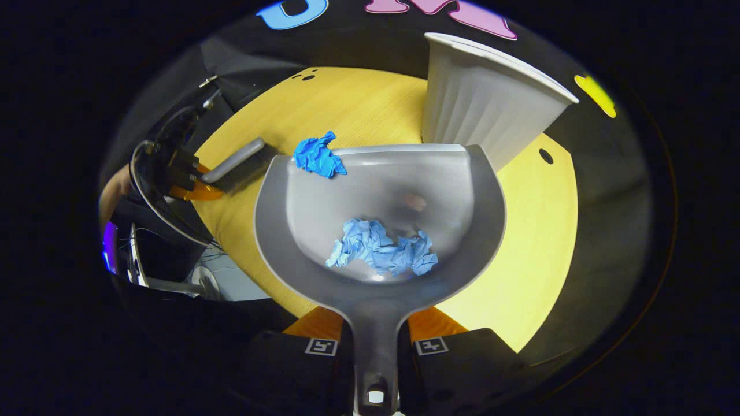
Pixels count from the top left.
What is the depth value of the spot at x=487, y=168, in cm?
14 centimeters
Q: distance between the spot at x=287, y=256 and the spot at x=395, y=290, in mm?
86 millimeters
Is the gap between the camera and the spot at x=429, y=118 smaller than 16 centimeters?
no
